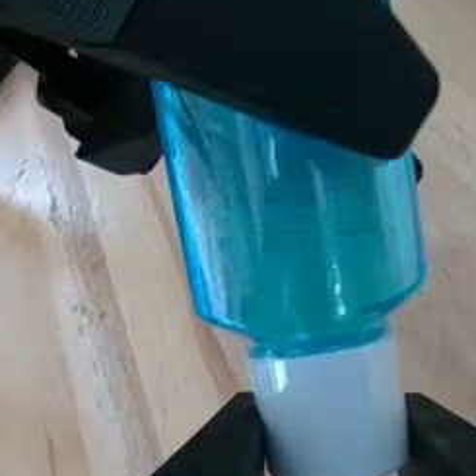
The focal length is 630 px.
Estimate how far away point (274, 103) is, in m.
0.071
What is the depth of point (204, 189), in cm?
8.6
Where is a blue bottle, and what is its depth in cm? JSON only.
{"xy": [296, 210], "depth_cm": 8.2}
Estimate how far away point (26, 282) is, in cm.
39.6
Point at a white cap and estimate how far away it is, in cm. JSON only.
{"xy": [331, 405], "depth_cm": 8.6}
